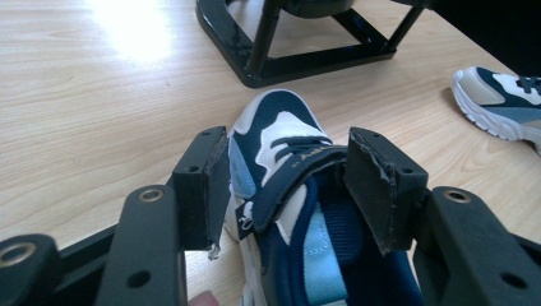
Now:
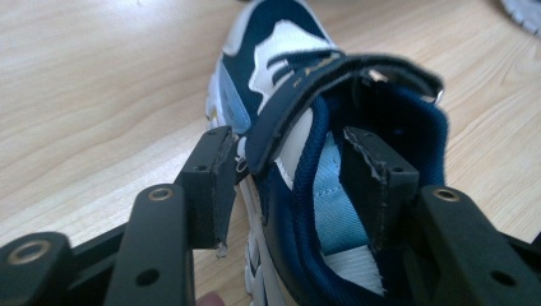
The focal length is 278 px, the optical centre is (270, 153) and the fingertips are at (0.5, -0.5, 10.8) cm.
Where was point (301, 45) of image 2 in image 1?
[298, 132]
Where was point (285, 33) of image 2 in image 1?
[285, 122]
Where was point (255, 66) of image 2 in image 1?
[261, 145]
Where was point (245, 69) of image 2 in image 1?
[253, 146]
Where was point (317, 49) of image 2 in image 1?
[310, 135]
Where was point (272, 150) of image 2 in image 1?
[274, 213]
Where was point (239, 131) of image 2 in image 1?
[245, 197]
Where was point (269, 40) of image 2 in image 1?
[273, 125]
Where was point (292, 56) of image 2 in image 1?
[291, 140]
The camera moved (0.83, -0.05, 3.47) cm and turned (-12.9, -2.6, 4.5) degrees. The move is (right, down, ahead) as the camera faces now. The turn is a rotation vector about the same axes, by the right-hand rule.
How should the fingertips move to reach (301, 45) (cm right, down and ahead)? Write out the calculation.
Same point in image 1: (298, 132)
Lens distortion: small
With the camera's turn undone = (298, 132) rotated by (12.9, 2.6, -4.5) degrees = (308, 64)
Shift in y = 64 − 45 = 19 px
Pixels from centre = 64 − 153 = -89 px
Depth = (focal length × move down − pixels from centre × move ahead) ÷ shift = (278 × (-0.05) − (-89) × 3.47) ÷ 19 = (-13.9 − (-308.83)) ÷ 19 = 294.93 ÷ 19 = 15.5 cm
Right of the camera = (x − centre x) × depth ÷ focal length = (301 − 270) × 15.5 ÷ 278 = 1.7 cm
Down from the camera = (y − centre y) × depth ÷ focal length = (45 − 153) × 15.5 ÷ 278 = -6.0 cm
From the fingertips = (right, down, depth) − fingertips = (1.7, -6.0, 15.5) − (0.5, -0.5, 10.8) = (1.2, -5.5, 4.7) cm
Between the fingers? no
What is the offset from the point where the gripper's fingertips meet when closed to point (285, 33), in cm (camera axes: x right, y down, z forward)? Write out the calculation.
Same point in image 1: (285, 122)
Lens distortion: small
With the camera's turn undone = (285, 122) rotated by (12.9, 2.6, -4.5) degrees = (294, 54)
Shift in y = 54 − 33 = 21 px
Pixels from centre = 54 − 153 = -99 px
Depth = (focal length × move down − pixels from centre × move ahead) ÷ shift = (278 × (-0.05) − (-99) × 3.47) ÷ 21 = (-13.9 − (-343.53)) ÷ 21 = 329.63 ÷ 21 = 15.7 cm
Right of the camera = (x − centre x) × depth ÷ focal length = (285 − 270) × 15.7 ÷ 278 = 0.8 cm
Down from the camera = (y − centre y) × depth ÷ focal length = (33 − 153) × 15.7 ÷ 278 = -6.8 cm
From the fingertips = (right, down, depth) − fingertips = (0.8, -6.8, 15.7) − (0.5, -0.5, 10.8) = (0.3, -6.3, 4.9) cm
Between the fingers? no
